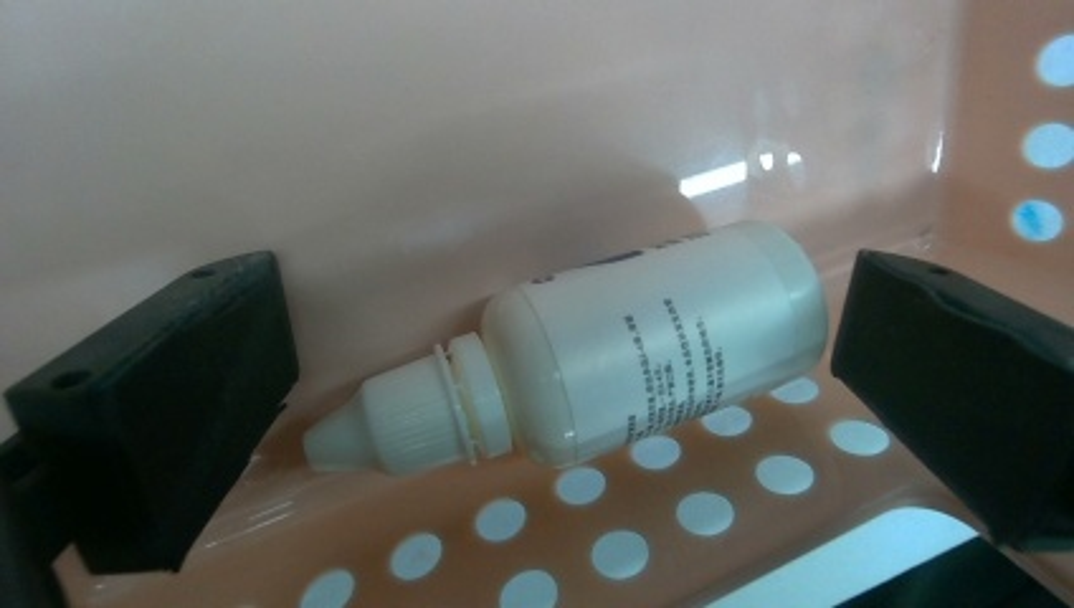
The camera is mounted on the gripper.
max dimension of the bottle:
9 centimeters
the bottle_width:
3 centimeters
